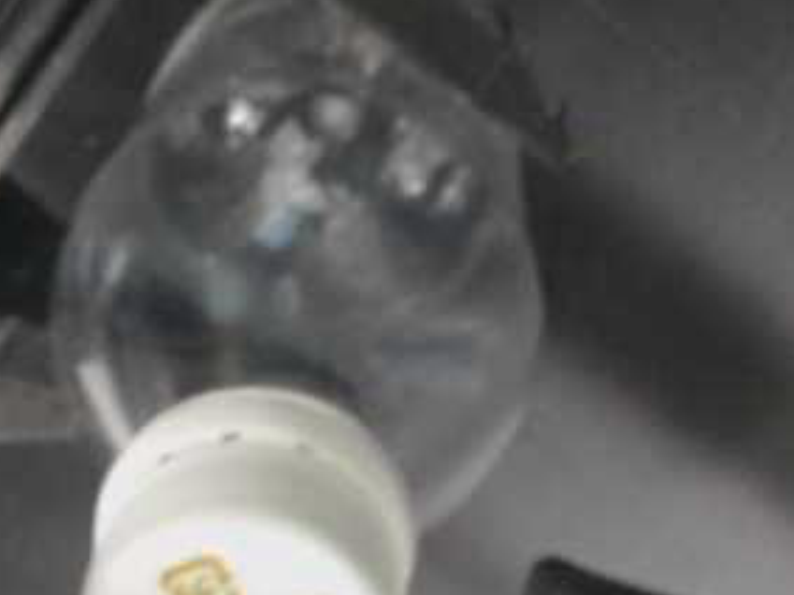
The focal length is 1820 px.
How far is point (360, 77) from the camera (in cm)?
23.5
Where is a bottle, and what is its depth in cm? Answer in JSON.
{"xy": [298, 298], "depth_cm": 21.7}
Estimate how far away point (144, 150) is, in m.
0.23
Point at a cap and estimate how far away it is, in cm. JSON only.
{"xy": [256, 529], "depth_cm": 16.3}
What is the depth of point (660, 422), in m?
0.35
